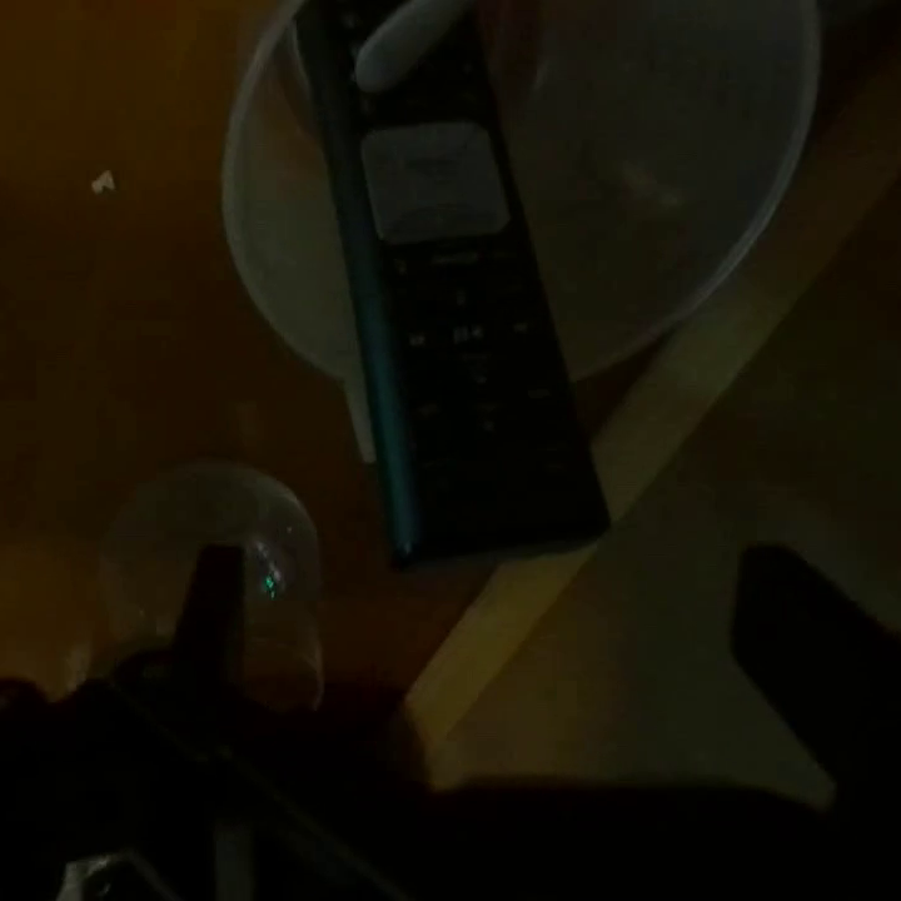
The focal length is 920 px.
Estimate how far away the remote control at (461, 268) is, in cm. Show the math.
Physical size ≈ 4.6 cm
Edge pixels: (350, 289), (534, 255)
Size in the image = √((534 - 350)² + (289 - 255)²) = 187 px
Depth = focal length × physical size / size in the image = 920 × 4.6 / 187 = 22.6 cm
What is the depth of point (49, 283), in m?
0.34
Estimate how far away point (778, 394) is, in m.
0.34
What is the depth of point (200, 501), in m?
0.40
